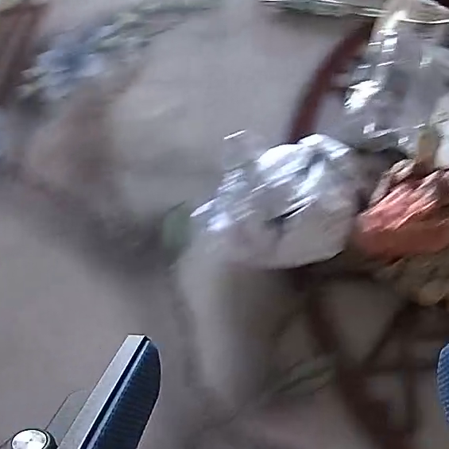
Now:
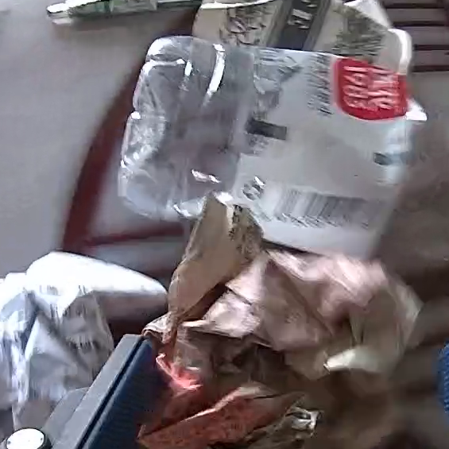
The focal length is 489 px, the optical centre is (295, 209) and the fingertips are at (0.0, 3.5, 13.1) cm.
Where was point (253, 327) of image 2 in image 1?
out of view
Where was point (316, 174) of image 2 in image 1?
out of view
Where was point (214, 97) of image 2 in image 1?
[426, 65]
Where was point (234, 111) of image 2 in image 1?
[435, 75]
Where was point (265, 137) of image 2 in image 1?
out of view
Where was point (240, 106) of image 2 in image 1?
[439, 72]
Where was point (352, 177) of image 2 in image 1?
out of view
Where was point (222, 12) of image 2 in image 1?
[410, 24]
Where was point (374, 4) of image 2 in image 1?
out of view
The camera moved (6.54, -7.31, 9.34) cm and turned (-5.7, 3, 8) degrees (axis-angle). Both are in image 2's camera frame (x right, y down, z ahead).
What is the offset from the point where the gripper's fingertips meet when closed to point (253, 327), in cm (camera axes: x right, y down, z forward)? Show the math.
In image 1: out of view, so can't triangulate
Estimated depth ≈ 11.3 cm
Right of the camera = (x - centre x) · depth / focal length = (253 - 295) · 11.3 / 489 = -1.0 cm
Down from the camera = (y - centre y) · depth / focal length = (327 - 209) · 11.3 / 489 = 2.7 cm
Offset = (right, down, depth) - fingertips = (-1.0, 2.7, 11.3) - (0.0, 3.5, 13.1) = (-1.0, -0.8, -1.8) cm
Between the fingers? maybe
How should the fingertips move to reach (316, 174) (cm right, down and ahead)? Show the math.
In image 1: out of view, so can't triangulate
Estimated depth ≈ 14.2 cm
Right of the camera = (x - centre x) · depth / focal length = (316 - 295) · 14.2 / 489 = 0.6 cm
Down from the camera = (y - centre y) · depth / focal length = (174 - 209) · 14.2 / 489 = -1.0 cm
Offset = (right, down, depth) - fingertips = (0.6, -1.0, 14.2) - (0.0, 3.5, 13.1) = (0.6, -4.5, 1.1) cm
Between the fingers? no
